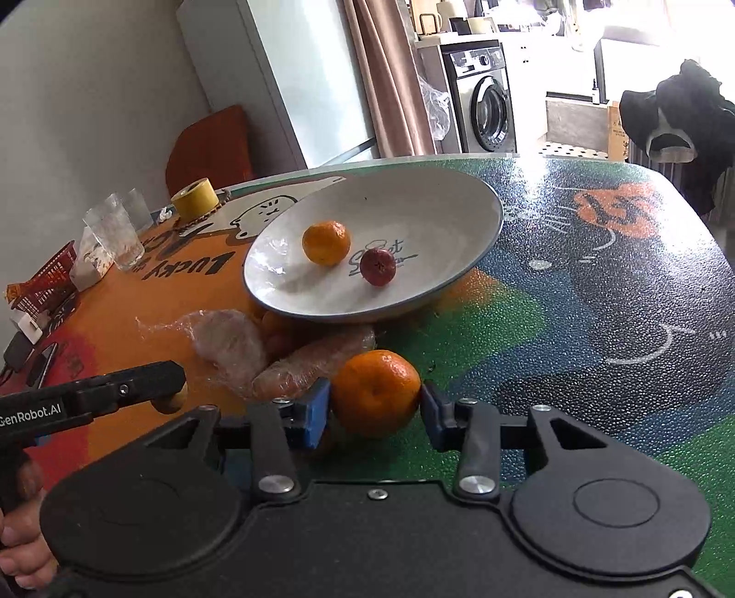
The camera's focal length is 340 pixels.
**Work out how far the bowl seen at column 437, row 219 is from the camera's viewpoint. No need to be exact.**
Around 28 centimeters.

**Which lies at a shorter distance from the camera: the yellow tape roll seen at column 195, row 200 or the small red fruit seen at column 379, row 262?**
The small red fruit is closer.

